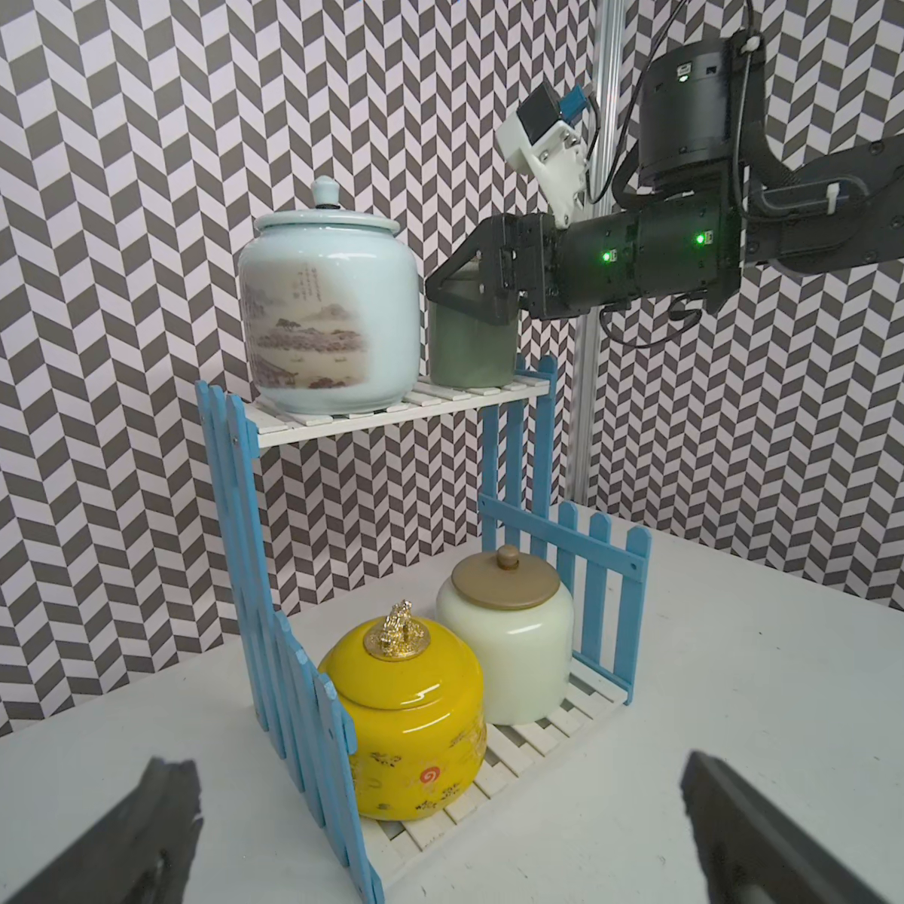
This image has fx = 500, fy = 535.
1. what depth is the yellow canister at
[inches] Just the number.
14.2
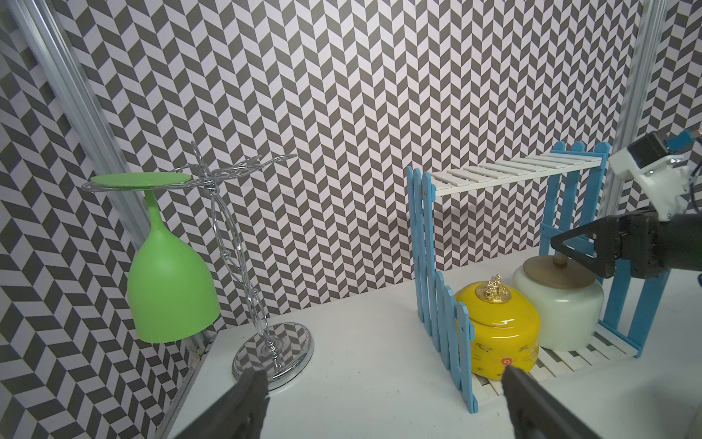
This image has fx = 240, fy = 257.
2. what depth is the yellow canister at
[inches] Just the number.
13.6
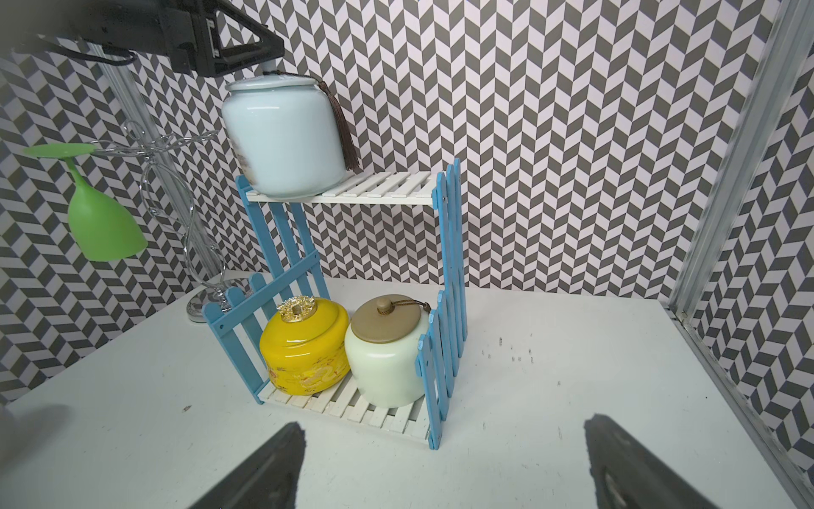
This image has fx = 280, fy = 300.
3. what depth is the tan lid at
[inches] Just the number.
15.1
